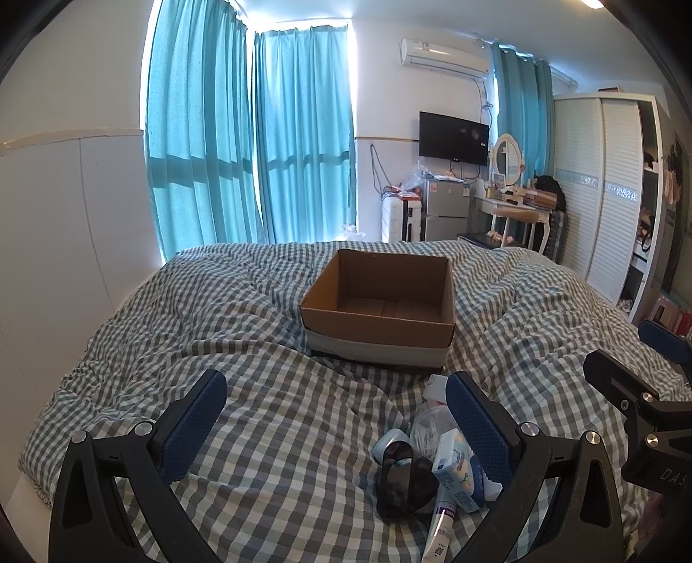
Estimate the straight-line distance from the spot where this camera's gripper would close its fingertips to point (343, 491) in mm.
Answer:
141

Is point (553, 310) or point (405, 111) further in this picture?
point (405, 111)

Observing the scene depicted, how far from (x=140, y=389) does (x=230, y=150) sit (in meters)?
1.786

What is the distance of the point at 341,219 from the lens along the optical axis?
2.564 meters

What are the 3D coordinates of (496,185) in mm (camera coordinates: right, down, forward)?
(1549, -1077, 2064)

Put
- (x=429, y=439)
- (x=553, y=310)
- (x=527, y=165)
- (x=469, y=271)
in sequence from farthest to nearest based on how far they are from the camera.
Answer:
1. (x=527, y=165)
2. (x=469, y=271)
3. (x=553, y=310)
4. (x=429, y=439)

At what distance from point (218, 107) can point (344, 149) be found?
1.279 meters

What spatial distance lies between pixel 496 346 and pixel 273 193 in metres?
2.446

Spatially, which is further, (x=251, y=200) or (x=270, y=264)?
(x=251, y=200)

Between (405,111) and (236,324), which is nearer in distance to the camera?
(236,324)

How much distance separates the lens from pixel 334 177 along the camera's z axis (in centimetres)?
237.0

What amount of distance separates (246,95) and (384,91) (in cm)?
122.9

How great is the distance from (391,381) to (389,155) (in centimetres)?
231.5

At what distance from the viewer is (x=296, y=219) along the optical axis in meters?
2.537

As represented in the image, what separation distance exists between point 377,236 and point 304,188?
850 millimetres

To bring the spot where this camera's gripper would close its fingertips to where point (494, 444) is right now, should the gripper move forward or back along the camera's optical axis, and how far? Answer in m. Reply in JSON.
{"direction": "back", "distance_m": 0.067}

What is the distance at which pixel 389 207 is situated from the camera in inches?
79.68

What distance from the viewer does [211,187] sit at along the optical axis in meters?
1.413

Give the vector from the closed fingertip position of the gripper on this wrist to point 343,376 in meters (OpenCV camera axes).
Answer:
(0.012, 0.078, 0.235)

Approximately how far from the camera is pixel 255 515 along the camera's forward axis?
138 millimetres

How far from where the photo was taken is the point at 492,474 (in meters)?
0.060

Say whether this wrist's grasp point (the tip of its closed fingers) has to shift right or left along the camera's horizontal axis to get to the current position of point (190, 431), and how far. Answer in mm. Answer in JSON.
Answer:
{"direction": "left", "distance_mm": 48}

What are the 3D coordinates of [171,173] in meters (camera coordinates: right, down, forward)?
(-0.794, -0.598, 1.011)

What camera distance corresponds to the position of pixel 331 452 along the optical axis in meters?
0.231

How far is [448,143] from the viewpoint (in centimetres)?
201.3

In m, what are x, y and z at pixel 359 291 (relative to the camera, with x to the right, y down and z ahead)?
(0.050, -0.011, 0.559)

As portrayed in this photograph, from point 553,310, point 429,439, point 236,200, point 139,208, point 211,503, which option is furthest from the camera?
point 236,200
